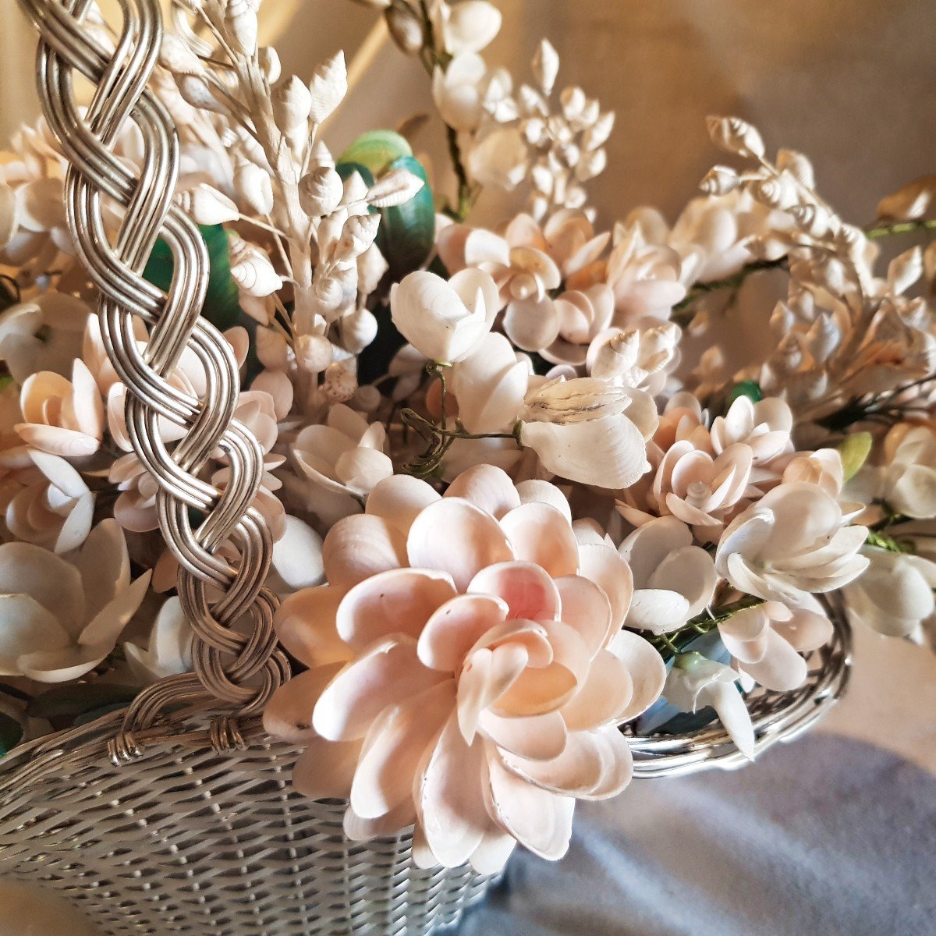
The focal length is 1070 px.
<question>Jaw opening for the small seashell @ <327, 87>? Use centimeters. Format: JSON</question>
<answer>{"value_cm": 0.7}</answer>
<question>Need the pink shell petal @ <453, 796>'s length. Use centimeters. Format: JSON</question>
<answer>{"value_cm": 2.7}</answer>
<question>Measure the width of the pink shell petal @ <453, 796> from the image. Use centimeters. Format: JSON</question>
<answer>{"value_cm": 1.2}</answer>
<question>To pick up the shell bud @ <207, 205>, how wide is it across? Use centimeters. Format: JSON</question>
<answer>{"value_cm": 0.7}</answer>
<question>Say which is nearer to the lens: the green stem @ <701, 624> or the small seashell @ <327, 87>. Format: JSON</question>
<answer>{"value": "small seashell"}</answer>
